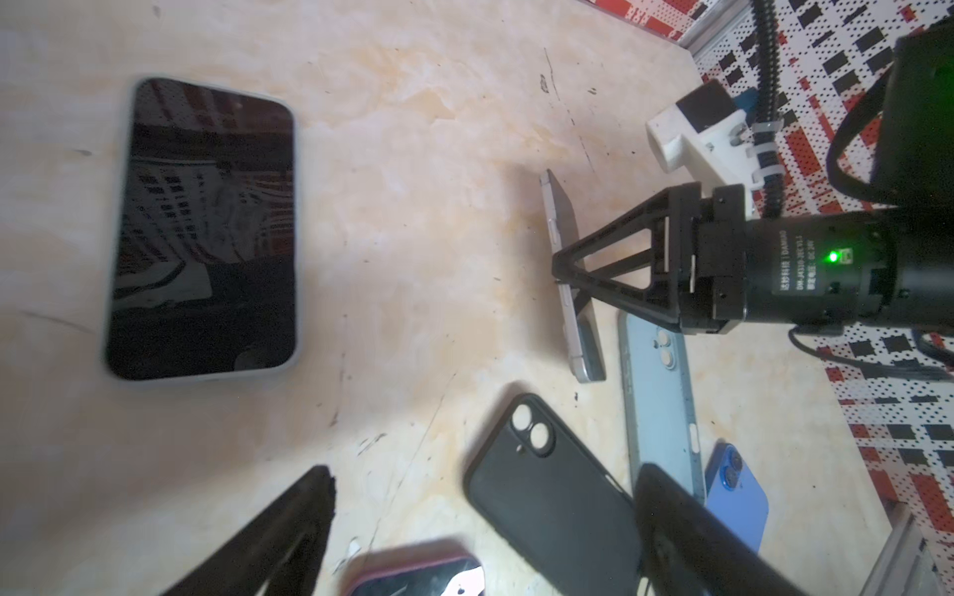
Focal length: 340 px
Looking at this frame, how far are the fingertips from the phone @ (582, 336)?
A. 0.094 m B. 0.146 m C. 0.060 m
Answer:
B
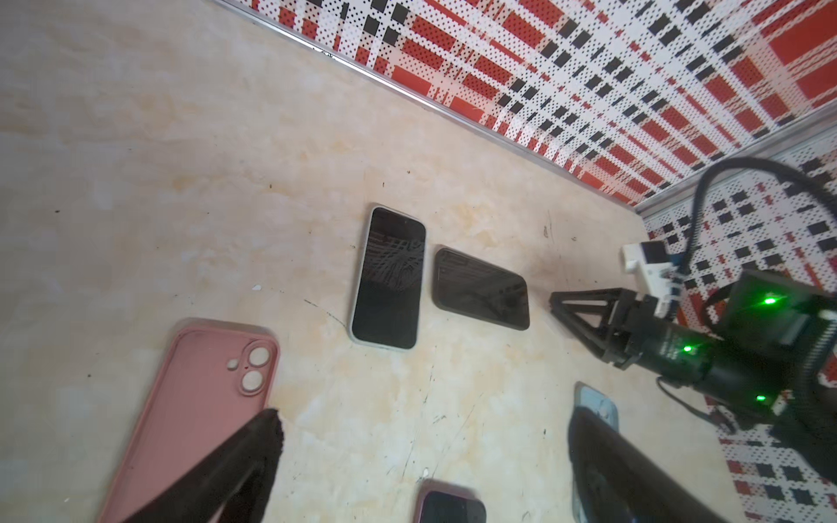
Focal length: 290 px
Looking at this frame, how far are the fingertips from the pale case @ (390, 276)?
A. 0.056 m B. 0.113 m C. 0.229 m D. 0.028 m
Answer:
C
